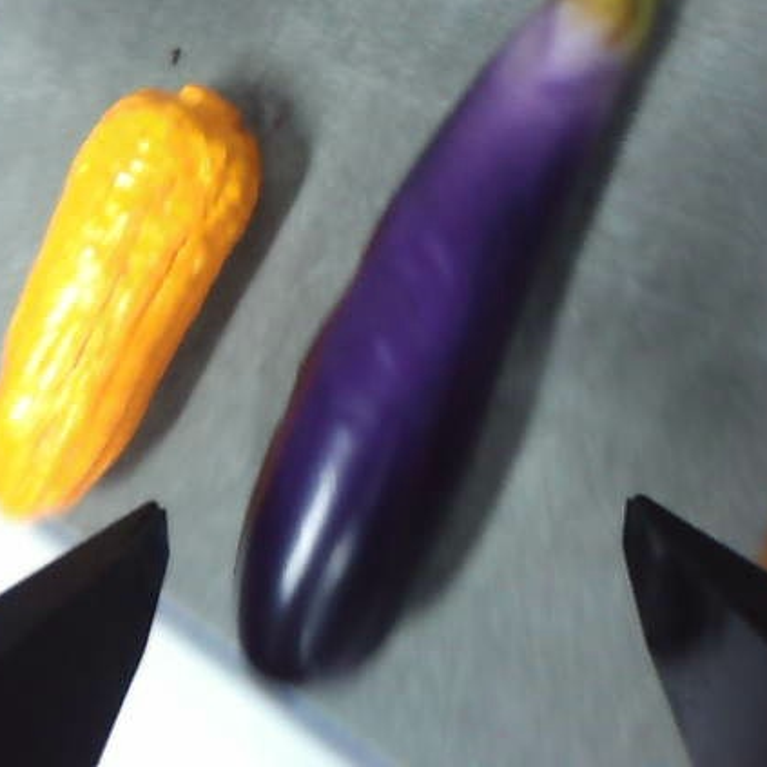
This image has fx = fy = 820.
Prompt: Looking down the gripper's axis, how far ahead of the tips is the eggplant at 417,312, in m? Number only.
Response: 0.066

